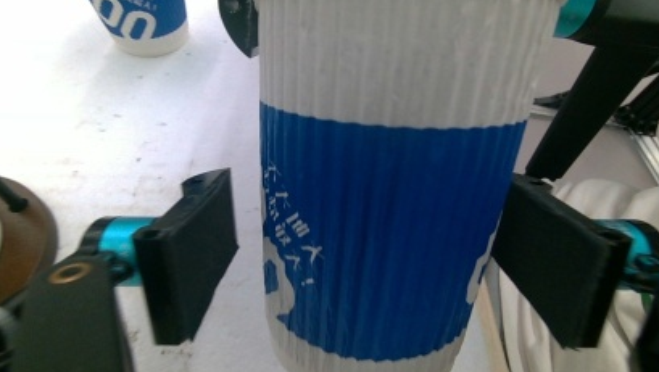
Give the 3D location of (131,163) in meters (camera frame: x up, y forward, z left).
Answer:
(0.014, 0.216, 0.123)

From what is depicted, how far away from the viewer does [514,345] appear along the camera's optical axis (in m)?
0.23

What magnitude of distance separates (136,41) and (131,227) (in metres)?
0.24

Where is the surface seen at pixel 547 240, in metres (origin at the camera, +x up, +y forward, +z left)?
(-0.012, 0.077, -0.048)

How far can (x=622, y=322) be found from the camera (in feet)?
0.67

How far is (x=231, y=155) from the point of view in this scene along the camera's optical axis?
226 millimetres

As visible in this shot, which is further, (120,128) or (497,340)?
(120,128)

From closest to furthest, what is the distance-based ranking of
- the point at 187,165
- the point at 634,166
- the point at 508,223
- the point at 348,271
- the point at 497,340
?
the point at 348,271 → the point at 508,223 → the point at 497,340 → the point at 187,165 → the point at 634,166

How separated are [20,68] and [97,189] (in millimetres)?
139

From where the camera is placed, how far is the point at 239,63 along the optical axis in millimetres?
281

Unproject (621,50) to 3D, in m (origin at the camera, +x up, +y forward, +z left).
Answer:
(0.124, 0.319, -0.268)

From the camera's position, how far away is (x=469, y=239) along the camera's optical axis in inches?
2.68

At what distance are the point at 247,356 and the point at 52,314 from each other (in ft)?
0.41

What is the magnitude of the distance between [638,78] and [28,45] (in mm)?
543

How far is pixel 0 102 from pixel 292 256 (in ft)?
0.92

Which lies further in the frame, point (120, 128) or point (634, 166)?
point (634, 166)

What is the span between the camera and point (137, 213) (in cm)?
19.7

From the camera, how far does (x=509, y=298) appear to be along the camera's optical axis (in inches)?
9.90

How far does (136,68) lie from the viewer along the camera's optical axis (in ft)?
0.88

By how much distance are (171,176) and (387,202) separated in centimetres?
18.6

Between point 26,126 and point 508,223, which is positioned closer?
point 508,223

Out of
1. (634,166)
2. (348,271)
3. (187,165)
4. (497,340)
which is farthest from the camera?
(634,166)

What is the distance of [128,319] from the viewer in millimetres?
164
